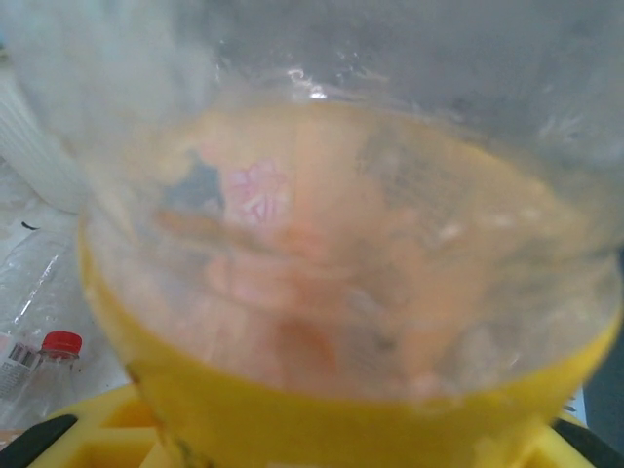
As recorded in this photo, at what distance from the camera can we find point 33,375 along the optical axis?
0.336 meters

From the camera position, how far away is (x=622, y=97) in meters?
0.322

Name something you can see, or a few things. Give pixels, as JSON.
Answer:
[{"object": "bottle", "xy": [341, 273]}]

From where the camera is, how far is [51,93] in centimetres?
35.2

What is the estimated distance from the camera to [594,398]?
0.357 m

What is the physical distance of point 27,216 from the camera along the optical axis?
0.462m

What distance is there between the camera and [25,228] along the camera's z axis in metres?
0.452

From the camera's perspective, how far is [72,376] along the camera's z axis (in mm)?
355
